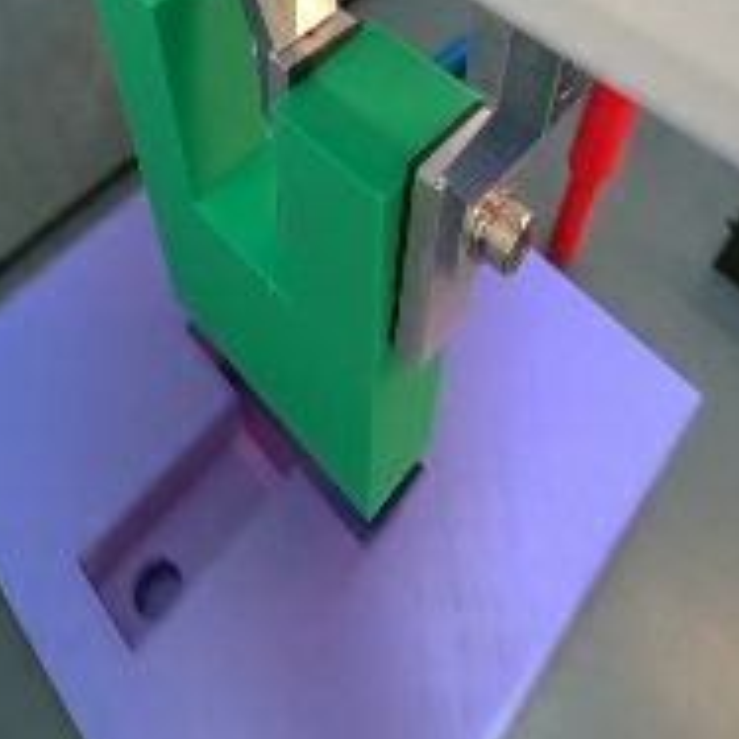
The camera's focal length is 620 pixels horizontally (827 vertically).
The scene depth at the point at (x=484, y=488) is 23.2 centimeters.
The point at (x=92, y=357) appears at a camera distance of 24.7 centimeters.
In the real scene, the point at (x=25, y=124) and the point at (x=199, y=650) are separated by 25.0 centimeters, point to point.
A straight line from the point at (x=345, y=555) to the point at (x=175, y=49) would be 13.3 centimeters long.
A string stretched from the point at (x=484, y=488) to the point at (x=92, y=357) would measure 16.1 centimeters.
